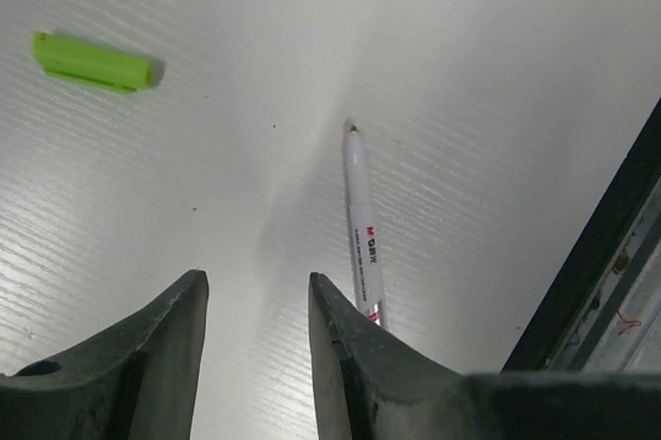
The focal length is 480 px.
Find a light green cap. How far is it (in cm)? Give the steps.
Location: (66, 58)
Endpoints: (33, 50), (150, 78)
Size in the image = √((150 - 33)² + (78 - 50)²) = 120 px
Real size ≈ 4.2 cm
Distance from the camera = focal length · real size / size in the image = 480 · 4.2 / 120 = 16.8 cm
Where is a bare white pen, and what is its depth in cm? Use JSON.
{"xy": [369, 284], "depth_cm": 20.5}
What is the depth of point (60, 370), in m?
0.075
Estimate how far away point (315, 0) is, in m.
0.186
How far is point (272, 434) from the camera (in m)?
0.213
